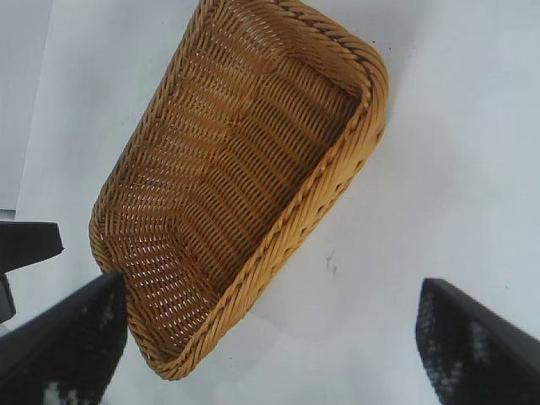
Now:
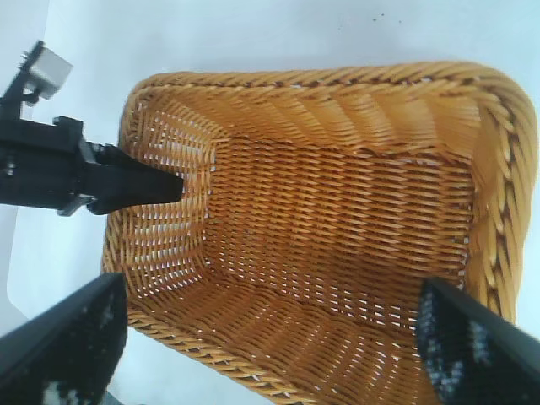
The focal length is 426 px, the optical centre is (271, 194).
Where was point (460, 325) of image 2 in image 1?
on the gripper
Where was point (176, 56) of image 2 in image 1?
hidden
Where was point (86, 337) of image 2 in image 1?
on the gripper
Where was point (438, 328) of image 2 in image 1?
on the gripper
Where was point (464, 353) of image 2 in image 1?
on the gripper
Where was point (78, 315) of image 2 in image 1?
on the gripper
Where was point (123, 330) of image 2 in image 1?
on the gripper
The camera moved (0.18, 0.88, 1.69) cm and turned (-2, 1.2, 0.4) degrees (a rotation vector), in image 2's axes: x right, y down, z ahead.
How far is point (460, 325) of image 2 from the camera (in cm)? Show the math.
Match in image 1: it moves with the camera, so can't triangulate
Depth by eye ≈ 9.7 cm
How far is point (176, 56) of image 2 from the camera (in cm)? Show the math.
Match in image 1: hidden, so can't triangulate
Depth by eye ≈ 41.3 cm
